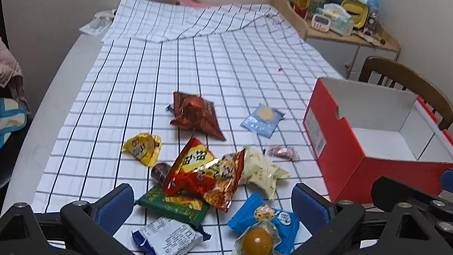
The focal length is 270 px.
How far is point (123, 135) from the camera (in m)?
0.452
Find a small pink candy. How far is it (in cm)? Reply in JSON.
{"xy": [283, 153], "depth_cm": 45.7}
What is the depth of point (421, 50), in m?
0.964
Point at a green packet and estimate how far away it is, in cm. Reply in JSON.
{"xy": [176, 203], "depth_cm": 33.2}
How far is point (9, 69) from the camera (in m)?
0.827
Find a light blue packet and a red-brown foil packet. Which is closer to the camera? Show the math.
Light blue packet: at (263, 120), depth ≈ 51.6 cm
Red-brown foil packet: at (196, 114), depth ≈ 45.0 cm
Compare the depths: 45.0 < 51.6
Answer: red-brown foil packet
